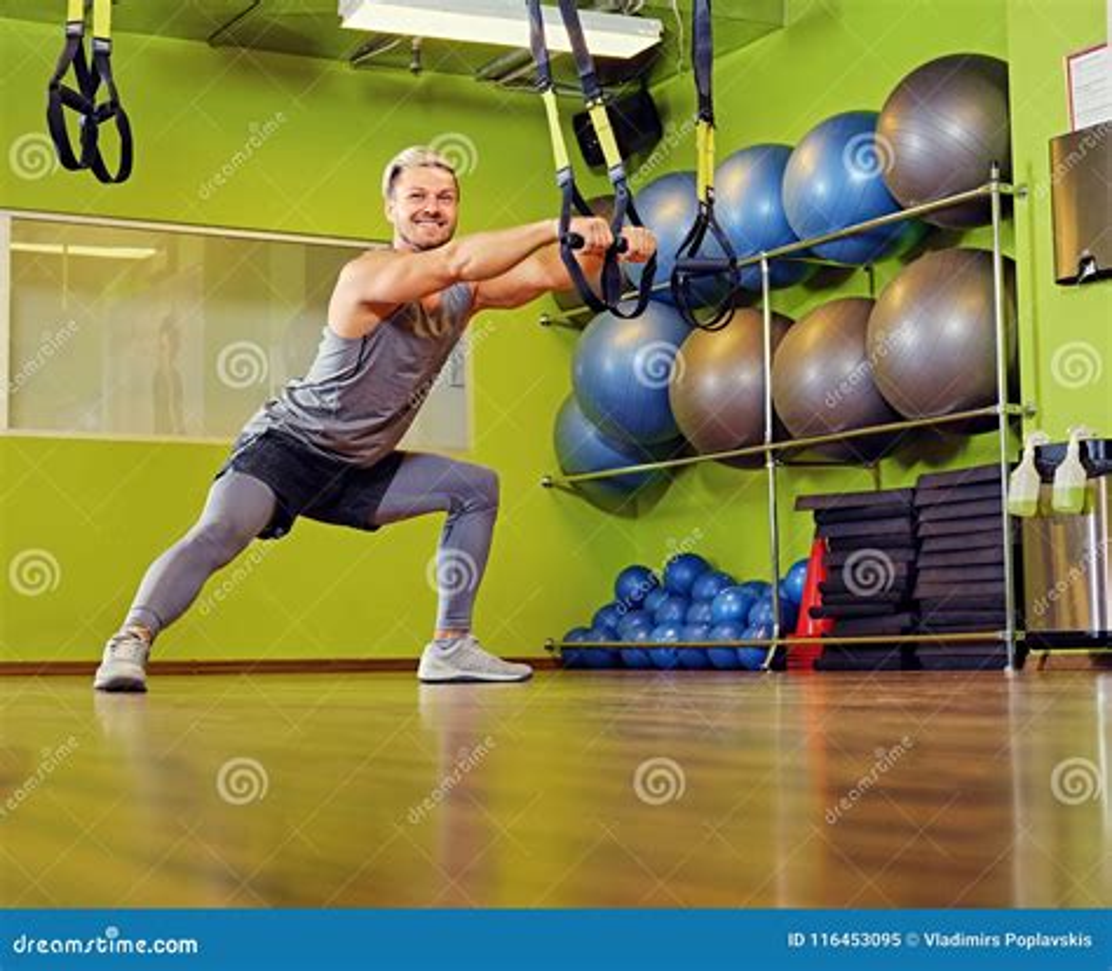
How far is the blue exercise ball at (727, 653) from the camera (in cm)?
657.0
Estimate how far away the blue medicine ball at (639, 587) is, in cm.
750.0
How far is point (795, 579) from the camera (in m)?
6.453
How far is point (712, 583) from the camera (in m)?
6.957
